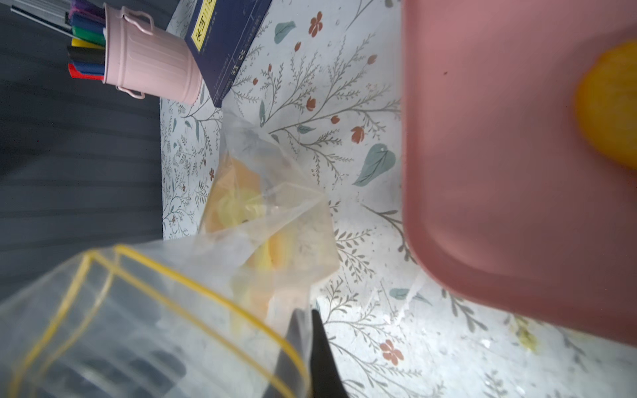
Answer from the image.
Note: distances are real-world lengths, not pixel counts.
The estimated distance from the spot at x=516, y=281 to the spot at x=330, y=198 is 11.1 cm.
The distance between the lens and the spot at x=567, y=364 is 9.0 cm.
From the camera, the spot at x=356, y=351 is more distant than the spot at x=327, y=365 by 9.2 cm.
The distance between the lens and the spot at x=463, y=24 is 11.0 cm.
Seen from the camera, the spot at x=516, y=281 lies at a depth of 9.8 cm.
